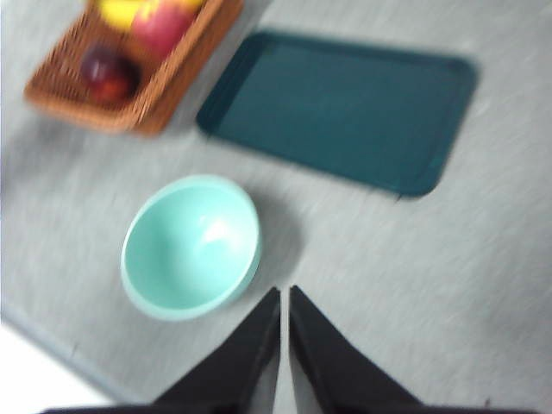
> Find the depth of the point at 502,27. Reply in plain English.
Depth: 38.9 cm.
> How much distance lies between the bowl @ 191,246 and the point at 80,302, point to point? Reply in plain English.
About 12.4 cm apart.
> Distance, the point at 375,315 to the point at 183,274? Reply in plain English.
They're about 17.8 cm apart.
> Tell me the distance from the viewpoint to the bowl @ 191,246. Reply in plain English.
I'd say 37.8 cm.
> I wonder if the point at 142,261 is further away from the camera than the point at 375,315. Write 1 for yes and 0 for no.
1
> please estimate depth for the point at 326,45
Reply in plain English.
That's 43.6 cm.
